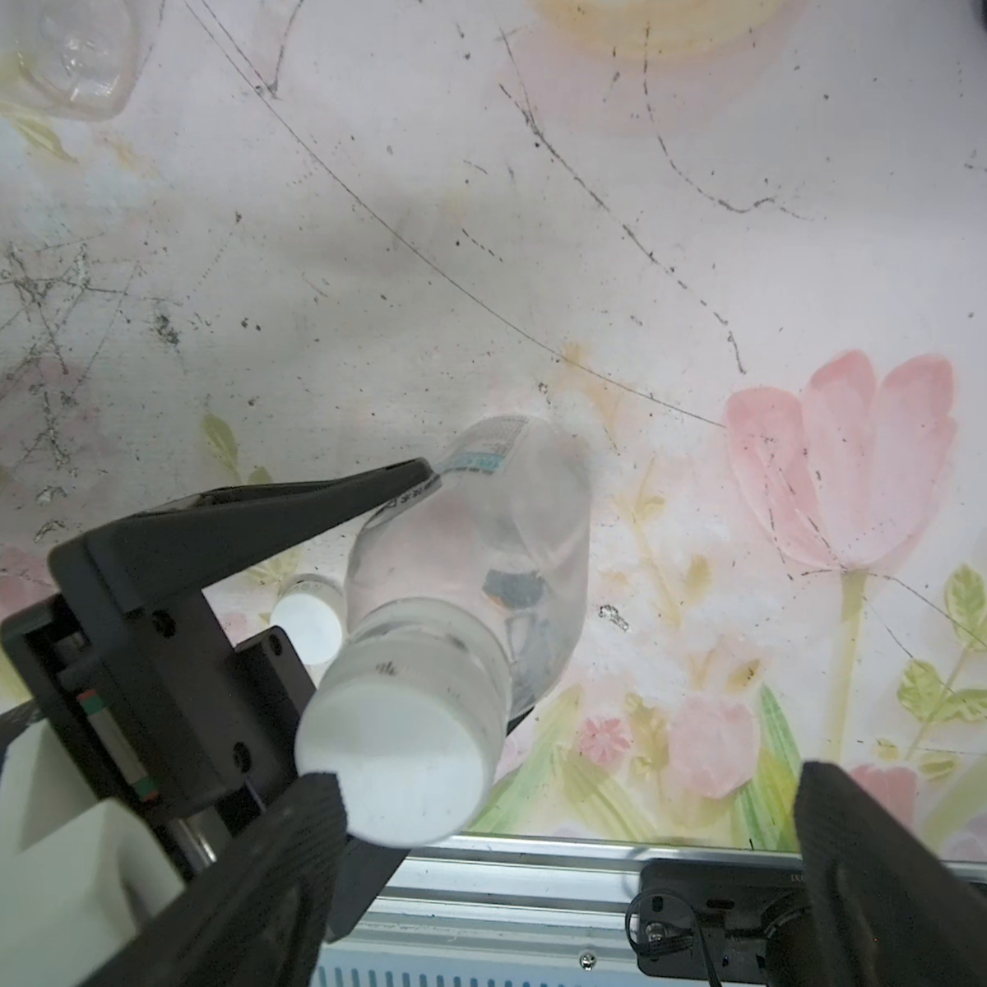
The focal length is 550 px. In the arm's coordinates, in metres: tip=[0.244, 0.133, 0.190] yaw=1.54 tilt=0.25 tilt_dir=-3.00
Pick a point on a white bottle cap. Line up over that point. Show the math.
White bottle cap: at (403, 721)
Going straight down, the gripper lands at: (583, 507)
Gap right in the image: about -0.032 m
Gap up in the image: about 0.004 m
Image right, in the arm's axes = (cos(yaw), sin(yaw)) = (cos(1.54), sin(1.54)) = (0.031, 1.000)
Image up, in the arm's axes = (-sin(yaw), cos(yaw)) = (-1.000, 0.031)
Move = gap right * image right + gap up * image up = -0.032 * (0.031, 1.000) + 0.004 * (-1.000, 0.031) = (-0.005, -0.032) m
Target = tip + move = (0.244, 0.133) + (-0.005, -0.032) = (0.239, 0.101) m
Distance to move = sqrt((-0.005)^2 + (-0.032)^2) = 0.032 m
Lined up to begin with (within 0.02 m)? 0.032 >= 0.02, so no
